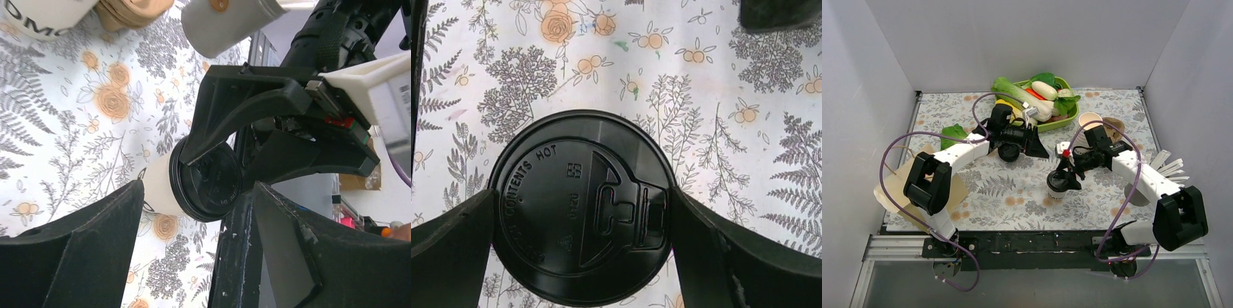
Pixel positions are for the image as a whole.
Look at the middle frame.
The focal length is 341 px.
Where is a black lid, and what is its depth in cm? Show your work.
Position in the image: (581, 217)
Endpoints: (582, 111), (582, 306)
Size in the image = 306 - 111 = 195 px
True size ≈ 8.6 cm
Distance = focal length × true size / size in the image = 341 × 8.6 / 195 = 15.0 cm
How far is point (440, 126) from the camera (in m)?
0.281
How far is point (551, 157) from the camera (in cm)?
14.9
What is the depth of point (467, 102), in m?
0.282
